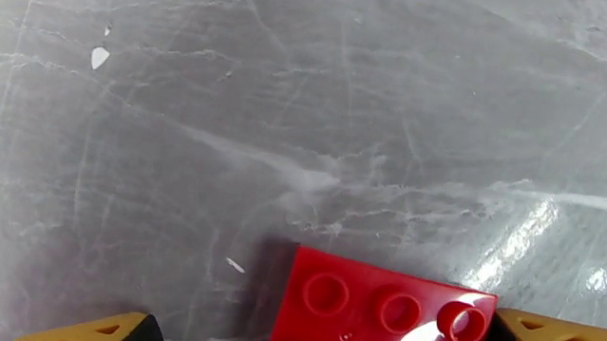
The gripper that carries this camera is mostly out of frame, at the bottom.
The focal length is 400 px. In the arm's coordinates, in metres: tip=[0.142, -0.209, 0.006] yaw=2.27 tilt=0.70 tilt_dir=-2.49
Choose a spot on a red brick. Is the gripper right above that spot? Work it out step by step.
Red brick: pixel (375, 339)
Where the gripper would land: (330, 336)
Error right in the picture ≈ 0.009 m
Error up in the picture ≈ 0.003 m
Picture right, in the arm's axes = (cos(yaw), sin(yaw)) = (cos(2.27), sin(2.27)) = (-0.644, 0.765)
Picture up, in the arm's axes = (-sin(yaw), cos(yaw)) = (-0.765, -0.644)
Move = error right * picture right + error up * picture up = 0.009 * (-0.644, 0.765) + 0.003 * (-0.765, -0.644) = (-0.008, 0.005) m
New position = tip + move = (0.142, -0.209) + (-0.008, 0.005) = (0.134, -0.204) m
Length of the move = sqrt((-0.008)^2 + 0.005^2) = 0.009 m
Lined up (within 0.02 m)? 0.009 < 0.02, so yes
